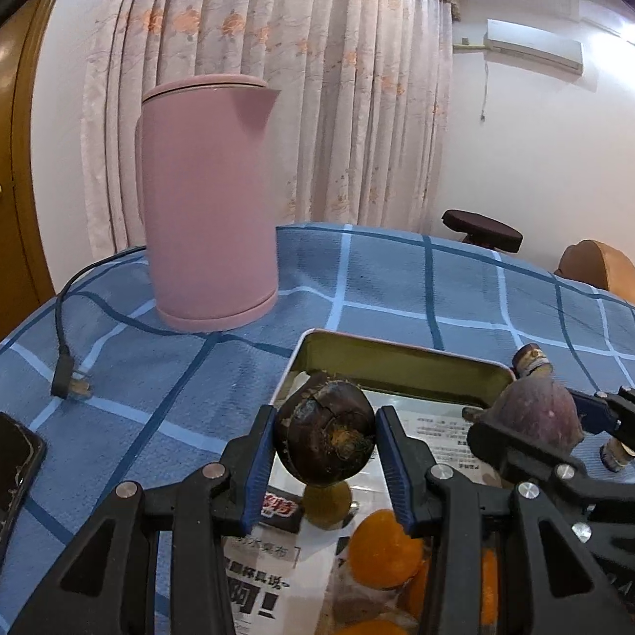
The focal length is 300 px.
- Is the pink kettle neither left of the centre nor in the exact middle of the photo?
1. no
2. yes
- 1. no
- If this photo were cropped to just its right half, would most of the pink kettle survive the crop?
1. yes
2. no
- 2. no
- If a horizontal line swept up the image from its bottom edge, which would it touch first, the pink kettle or the dark brown cracked fruit located at (x=324, y=435)?
1. the dark brown cracked fruit
2. the pink kettle
- 1. the dark brown cracked fruit
